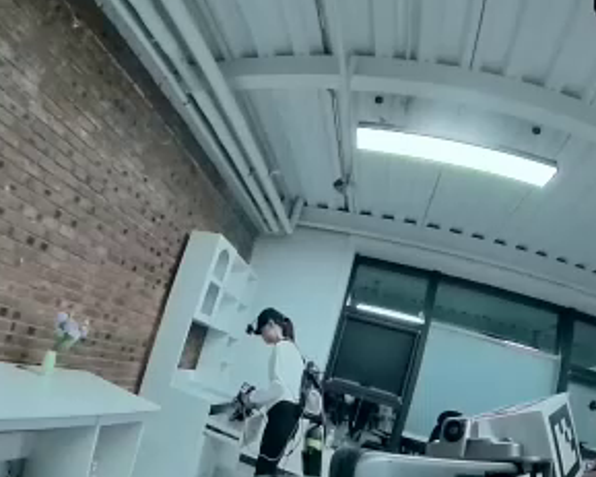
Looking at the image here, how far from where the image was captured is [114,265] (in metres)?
1.846

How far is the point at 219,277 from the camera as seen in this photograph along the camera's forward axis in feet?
8.311

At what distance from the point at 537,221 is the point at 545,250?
2.049ft

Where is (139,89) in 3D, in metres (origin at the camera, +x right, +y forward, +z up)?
(-0.990, 1.896, 1.012)

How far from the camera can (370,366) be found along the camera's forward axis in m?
3.367

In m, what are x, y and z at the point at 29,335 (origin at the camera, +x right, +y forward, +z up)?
(-1.404, 1.244, -0.425)

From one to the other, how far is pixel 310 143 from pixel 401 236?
153.8 cm

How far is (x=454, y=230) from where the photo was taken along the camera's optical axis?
11.688 feet

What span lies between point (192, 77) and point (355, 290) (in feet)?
9.421

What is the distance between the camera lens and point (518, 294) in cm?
362.7

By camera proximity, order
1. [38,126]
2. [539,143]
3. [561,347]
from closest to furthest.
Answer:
1. [38,126]
2. [539,143]
3. [561,347]

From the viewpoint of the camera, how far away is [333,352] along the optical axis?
133.81 inches

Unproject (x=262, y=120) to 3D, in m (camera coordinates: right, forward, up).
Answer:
(-0.294, 2.794, 1.045)

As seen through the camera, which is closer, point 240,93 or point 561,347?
point 240,93

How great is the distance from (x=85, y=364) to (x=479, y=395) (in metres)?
3.993

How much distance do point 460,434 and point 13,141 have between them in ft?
5.988

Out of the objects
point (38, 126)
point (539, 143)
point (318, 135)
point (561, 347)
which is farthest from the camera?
point (561, 347)

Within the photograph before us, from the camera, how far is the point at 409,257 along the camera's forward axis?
3.783m

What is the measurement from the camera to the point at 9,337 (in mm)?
1130

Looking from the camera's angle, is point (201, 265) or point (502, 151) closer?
point (502, 151)

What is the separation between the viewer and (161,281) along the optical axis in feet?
7.625

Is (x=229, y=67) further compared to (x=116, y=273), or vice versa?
(x=229, y=67)

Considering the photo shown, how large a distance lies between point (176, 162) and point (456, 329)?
3501mm
